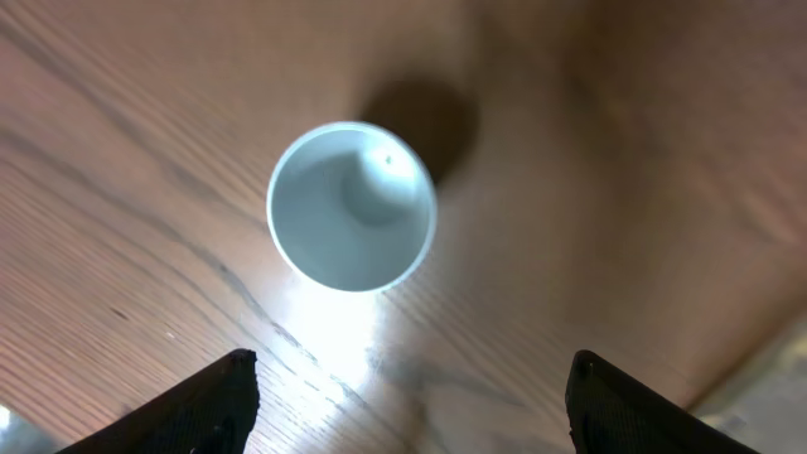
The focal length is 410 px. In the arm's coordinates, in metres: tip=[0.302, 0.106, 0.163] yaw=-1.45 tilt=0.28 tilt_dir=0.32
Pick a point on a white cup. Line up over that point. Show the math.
White cup: pixel (351, 199)
Where the gripper would land: (415, 264)
Offset right in the image ≈ -0.044 m
Offset up in the image ≈ 0.019 m
Image right, in the arm's axes = (cos(yaw), sin(yaw)) = (cos(-1.45), sin(-1.45)) = (0.121, -0.993)
Image up, in the arm's axes = (-sin(yaw), cos(yaw)) = (0.993, 0.121)
Move = offset right * image right + offset up * image up = -0.044 * (0.121, -0.993) + 0.019 * (0.993, 0.121) = (0.014, 0.046) m
New position = tip + move = (0.302, 0.106) + (0.014, 0.046) = (0.316, 0.152) m
Length of the move = sqrt(0.014^2 + 0.046^2) = 0.048 m
Lined up already (within 0.02 m)? 0.048 >= 0.02, so no
